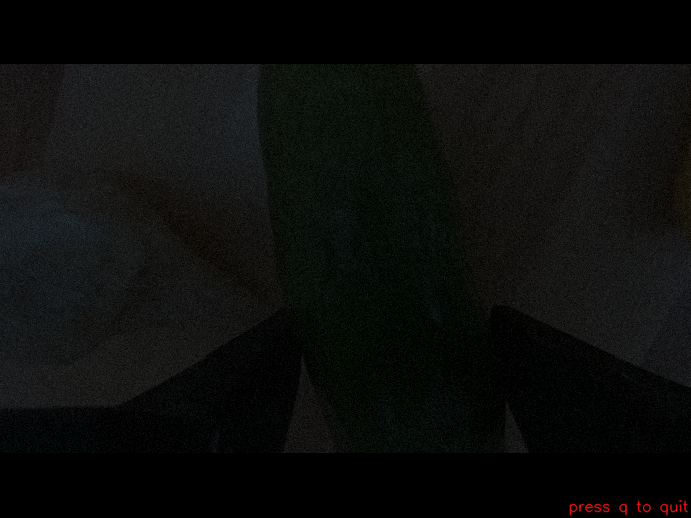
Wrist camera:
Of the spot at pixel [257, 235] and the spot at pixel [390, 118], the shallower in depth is the spot at pixel [390, 118].
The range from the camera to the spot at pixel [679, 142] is 10.1 centimeters.
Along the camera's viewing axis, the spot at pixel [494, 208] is 10.8 centimeters out.
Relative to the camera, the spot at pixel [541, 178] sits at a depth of 10.6 centimeters.
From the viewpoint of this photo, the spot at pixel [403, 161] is 7.3 centimeters away.
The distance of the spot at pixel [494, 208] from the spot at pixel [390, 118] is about 5.0 centimeters.
